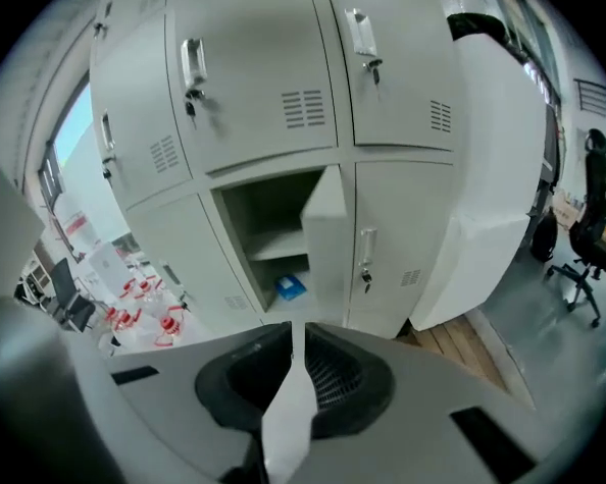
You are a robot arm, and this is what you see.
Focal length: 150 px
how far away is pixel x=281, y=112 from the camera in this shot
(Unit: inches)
That's 8.9in.

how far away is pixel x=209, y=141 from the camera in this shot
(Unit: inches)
That's 9.3in.

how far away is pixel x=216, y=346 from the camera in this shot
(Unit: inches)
That's 2.5in.

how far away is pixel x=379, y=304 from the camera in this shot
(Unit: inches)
That's 21.4in.

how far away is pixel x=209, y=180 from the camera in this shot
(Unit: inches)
That's 11.0in.

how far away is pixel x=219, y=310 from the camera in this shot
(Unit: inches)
That's 19.7in.

